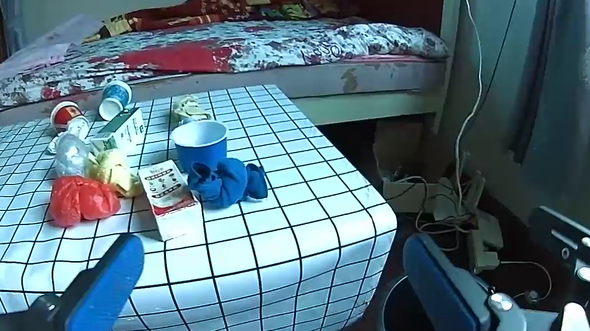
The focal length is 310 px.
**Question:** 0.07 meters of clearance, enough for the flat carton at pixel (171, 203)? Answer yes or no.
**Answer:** Yes

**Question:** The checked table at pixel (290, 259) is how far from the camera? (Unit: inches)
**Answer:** 12.0 inches

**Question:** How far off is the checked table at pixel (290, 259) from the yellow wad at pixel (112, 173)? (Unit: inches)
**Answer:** 9.7 inches

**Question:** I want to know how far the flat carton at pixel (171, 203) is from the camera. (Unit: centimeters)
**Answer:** 32.5 centimeters

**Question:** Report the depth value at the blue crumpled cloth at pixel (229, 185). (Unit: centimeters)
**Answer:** 34.5 centimeters

